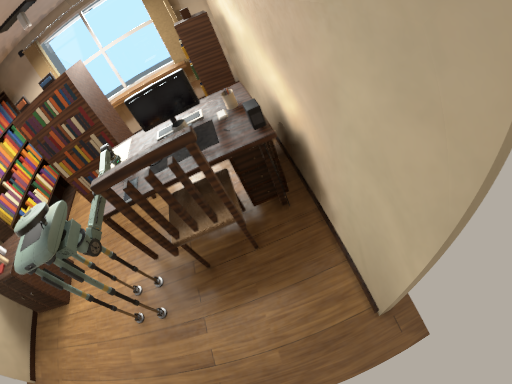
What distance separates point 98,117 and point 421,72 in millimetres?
2539

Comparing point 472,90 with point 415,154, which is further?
point 415,154

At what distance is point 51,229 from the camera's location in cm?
95.1

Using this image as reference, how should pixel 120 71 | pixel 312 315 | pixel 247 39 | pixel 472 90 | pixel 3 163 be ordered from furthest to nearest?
pixel 120 71
pixel 3 163
pixel 247 39
pixel 312 315
pixel 472 90

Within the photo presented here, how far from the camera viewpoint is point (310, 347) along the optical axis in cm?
133.9

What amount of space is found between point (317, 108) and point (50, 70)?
12.674 feet

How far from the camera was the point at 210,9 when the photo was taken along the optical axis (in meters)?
2.78

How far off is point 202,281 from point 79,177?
6.308ft

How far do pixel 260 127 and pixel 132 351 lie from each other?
2.08 m

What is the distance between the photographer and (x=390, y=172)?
0.65 metres

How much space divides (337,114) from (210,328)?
1.63 m

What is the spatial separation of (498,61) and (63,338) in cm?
349.0

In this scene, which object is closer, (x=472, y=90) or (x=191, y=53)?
(x=472, y=90)

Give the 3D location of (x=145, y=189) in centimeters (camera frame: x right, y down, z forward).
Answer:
(-74.0, -1.7, 153.6)

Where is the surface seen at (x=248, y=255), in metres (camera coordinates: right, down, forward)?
(-0.059, 0.503, 1.903)

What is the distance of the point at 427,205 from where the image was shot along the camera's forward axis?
512 millimetres

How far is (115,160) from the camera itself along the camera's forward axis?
1583 millimetres

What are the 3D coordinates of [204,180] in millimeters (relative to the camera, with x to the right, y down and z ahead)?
(-387, -87, 1822)

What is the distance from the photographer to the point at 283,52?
1.06 m

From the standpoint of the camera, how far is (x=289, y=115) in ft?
5.25

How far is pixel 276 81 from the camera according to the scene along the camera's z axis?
1487 mm

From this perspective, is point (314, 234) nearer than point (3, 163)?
Yes

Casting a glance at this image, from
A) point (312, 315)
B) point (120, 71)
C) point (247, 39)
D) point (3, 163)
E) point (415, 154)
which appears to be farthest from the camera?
point (120, 71)
